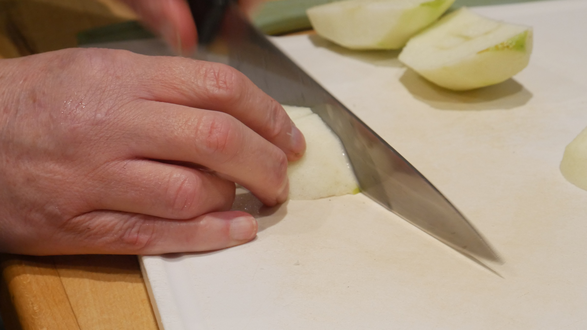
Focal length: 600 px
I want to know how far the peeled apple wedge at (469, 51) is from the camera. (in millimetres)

284 mm

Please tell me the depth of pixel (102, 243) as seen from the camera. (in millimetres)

214 mm

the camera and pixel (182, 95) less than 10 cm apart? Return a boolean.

false

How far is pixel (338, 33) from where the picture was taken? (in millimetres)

327 mm

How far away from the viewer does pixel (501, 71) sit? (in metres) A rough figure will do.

0.28 m

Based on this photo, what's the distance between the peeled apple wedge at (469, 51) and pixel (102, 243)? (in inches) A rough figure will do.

7 in

